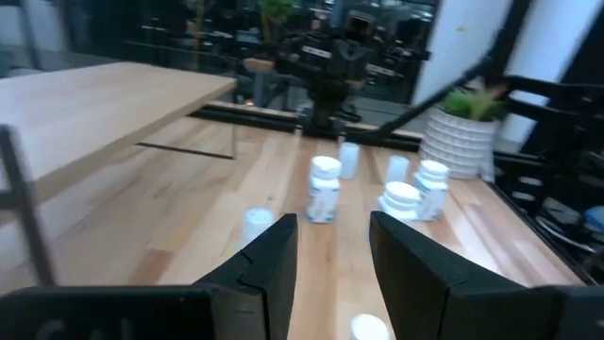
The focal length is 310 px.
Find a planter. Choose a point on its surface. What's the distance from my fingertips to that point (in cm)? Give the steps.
Where the fingertips would meet: pixel (333, 227), depth ≈ 11.0 cm
Planter: pixel (456, 144), depth ≈ 61.5 cm
Ahead = object depth − fingertip depth = 61.5 − 11.0 = 50.5 cm
Right of the fingertips ≈ 29.6 cm
Down from the fingertips ≈ -7.7 cm
Straight-line distance = √(ahead² + right² + down²) = √(50.5² + 29.6² + (-7.7)²) = 59.0 cm
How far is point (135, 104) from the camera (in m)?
0.31
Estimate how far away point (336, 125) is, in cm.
77.1
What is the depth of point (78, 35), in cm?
387.9
